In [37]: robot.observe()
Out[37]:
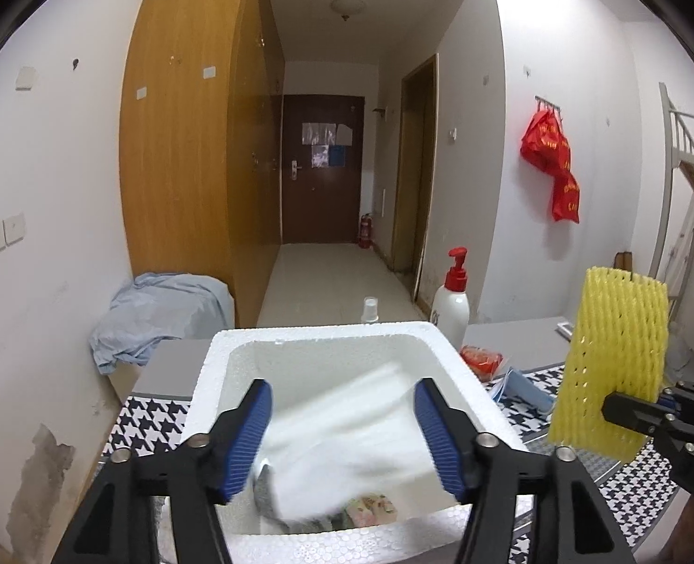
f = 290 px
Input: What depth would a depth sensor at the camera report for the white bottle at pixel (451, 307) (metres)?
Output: 0.33
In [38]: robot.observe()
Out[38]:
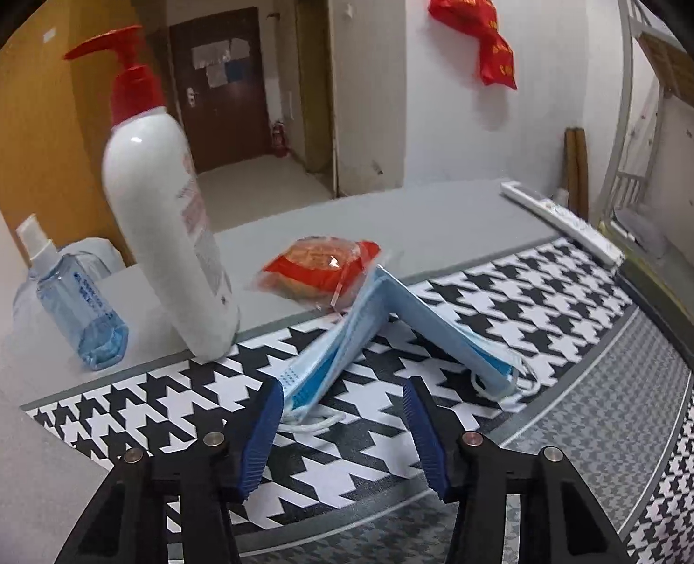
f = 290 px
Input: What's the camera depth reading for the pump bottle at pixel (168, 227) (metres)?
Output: 0.11
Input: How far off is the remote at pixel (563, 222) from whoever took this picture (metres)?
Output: 0.27
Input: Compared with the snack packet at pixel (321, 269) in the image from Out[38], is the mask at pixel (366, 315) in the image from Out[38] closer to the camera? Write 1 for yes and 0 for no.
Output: 1
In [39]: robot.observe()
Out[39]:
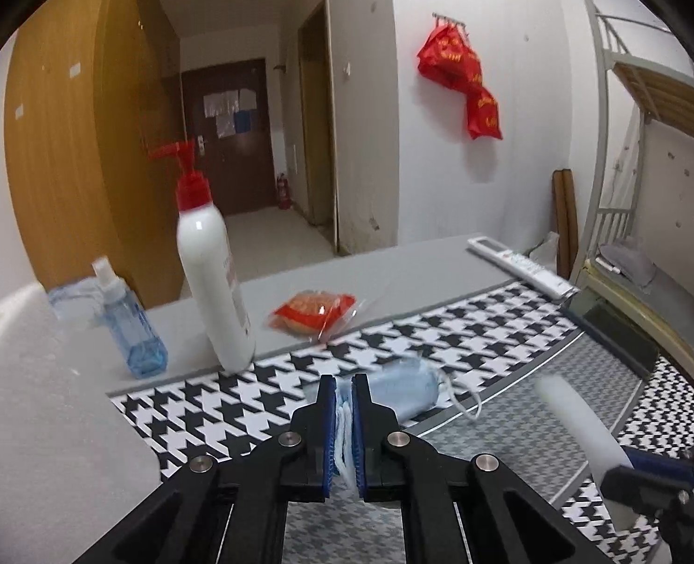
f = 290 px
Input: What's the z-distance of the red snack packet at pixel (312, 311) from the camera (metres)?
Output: 0.29
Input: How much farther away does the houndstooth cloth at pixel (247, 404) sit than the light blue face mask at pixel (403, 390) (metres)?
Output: 0.03
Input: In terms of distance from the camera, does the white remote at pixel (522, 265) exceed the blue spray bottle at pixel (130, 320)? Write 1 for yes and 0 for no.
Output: 1
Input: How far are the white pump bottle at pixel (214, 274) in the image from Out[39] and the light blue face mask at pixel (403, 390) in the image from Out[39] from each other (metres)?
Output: 0.16
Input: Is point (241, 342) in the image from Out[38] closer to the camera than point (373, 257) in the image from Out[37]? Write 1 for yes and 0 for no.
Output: 1
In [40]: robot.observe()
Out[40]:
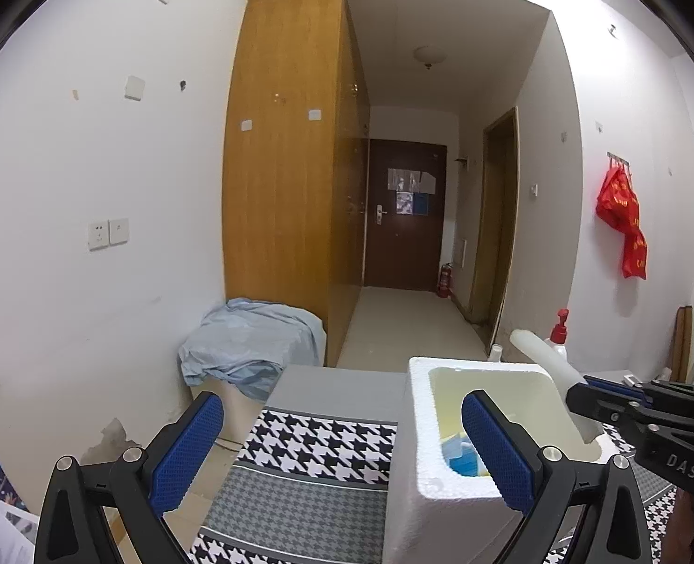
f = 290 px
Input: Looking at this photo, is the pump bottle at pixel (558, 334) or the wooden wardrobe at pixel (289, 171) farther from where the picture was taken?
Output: wooden wardrobe
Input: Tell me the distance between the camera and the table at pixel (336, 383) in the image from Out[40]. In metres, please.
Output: 0.51
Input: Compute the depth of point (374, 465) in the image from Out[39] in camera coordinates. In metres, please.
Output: 0.07
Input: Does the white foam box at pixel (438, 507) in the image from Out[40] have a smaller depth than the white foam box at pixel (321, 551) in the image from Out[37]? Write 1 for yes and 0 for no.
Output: 0
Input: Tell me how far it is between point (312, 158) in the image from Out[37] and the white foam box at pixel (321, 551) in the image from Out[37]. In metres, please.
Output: 3.84
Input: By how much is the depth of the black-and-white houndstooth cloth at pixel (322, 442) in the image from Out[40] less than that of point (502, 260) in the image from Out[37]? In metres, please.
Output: 0.99
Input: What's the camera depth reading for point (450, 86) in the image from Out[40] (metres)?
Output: 2.49
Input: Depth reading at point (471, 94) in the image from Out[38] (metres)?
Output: 1.03
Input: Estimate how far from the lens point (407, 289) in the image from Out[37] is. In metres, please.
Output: 2.60
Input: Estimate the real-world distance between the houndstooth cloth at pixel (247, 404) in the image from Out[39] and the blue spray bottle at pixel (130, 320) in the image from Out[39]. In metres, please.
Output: 0.14
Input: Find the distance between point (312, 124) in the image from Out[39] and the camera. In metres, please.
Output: 2.33
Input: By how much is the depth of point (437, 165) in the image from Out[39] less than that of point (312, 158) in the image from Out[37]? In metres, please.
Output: 2.23
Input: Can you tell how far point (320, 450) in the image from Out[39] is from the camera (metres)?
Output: 0.08
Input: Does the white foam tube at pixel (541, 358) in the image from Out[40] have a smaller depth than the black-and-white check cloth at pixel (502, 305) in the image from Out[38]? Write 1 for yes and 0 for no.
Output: 1
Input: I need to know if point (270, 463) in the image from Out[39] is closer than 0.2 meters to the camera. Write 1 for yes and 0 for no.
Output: 1
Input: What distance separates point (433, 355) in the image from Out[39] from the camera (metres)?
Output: 0.26
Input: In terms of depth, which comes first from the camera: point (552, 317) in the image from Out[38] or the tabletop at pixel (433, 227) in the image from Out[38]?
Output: point (552, 317) in the image from Out[38]
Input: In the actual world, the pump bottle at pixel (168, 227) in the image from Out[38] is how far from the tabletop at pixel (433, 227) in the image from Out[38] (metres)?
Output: 0.24
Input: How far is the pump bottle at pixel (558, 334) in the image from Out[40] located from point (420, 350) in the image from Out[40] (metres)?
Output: 1.97
